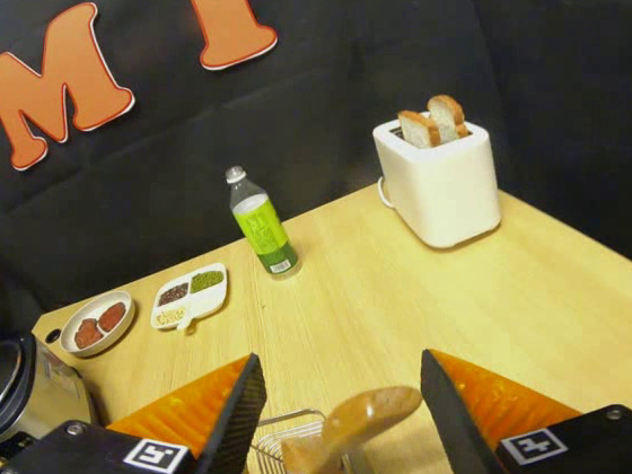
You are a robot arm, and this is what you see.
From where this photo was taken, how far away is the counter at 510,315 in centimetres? 34.4 centimeters
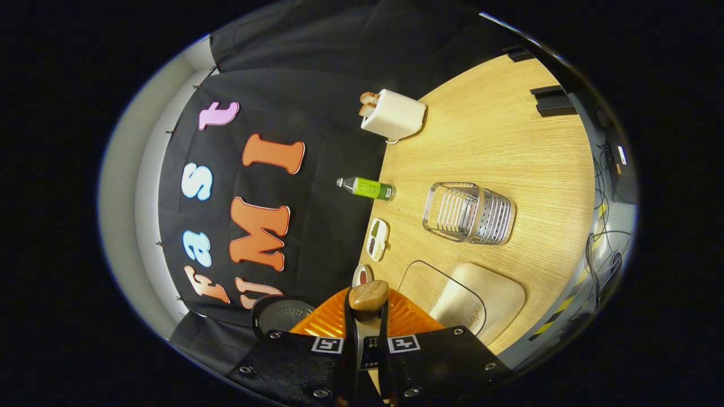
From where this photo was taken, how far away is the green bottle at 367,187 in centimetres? 58.5 centimeters
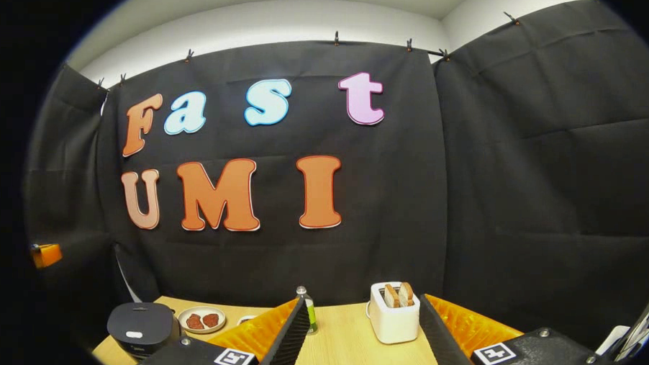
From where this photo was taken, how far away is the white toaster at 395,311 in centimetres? 48.5 centimeters
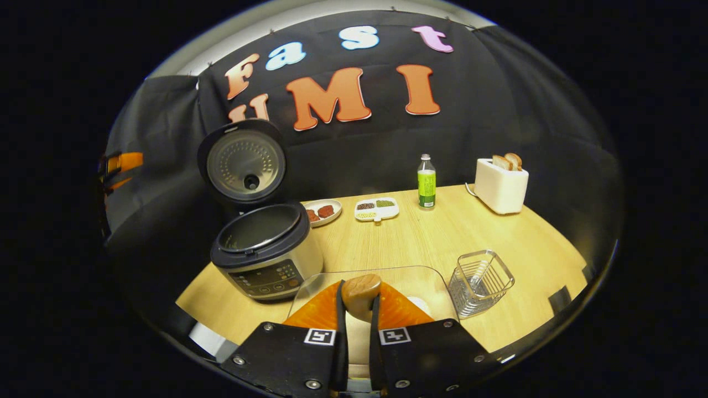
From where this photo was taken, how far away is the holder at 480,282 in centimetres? 25.3 centimeters
